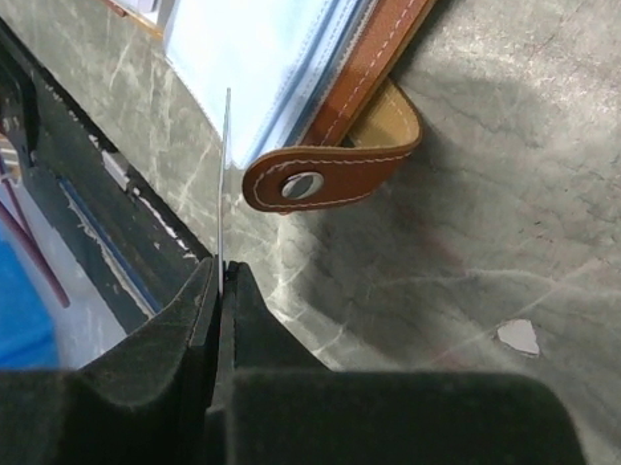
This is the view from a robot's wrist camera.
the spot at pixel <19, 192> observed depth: 18.6 in
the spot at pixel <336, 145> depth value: 6.0 in
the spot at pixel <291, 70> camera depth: 5.9 in
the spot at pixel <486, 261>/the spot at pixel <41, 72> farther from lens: The spot at pixel <41, 72>
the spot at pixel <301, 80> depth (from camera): 5.8 in
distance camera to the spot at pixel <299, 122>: 6.2 in
